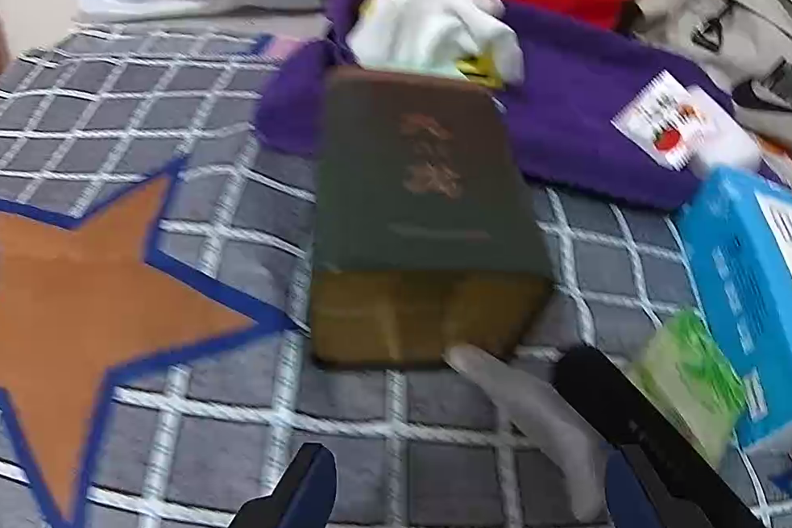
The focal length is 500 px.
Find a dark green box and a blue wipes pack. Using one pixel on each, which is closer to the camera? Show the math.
Dark green box: at (415, 201), depth ~ 15.5 cm
Blue wipes pack: at (777, 290), depth ~ 20.4 cm
Compare the depths: 15.5 < 20.4
Answer: dark green box
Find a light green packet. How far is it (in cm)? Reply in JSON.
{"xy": [692, 371], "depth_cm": 20.6}
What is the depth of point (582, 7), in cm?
37.1
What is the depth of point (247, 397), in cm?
16.5
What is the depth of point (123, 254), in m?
0.177
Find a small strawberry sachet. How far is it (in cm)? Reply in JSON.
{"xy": [664, 120], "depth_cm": 32.2}
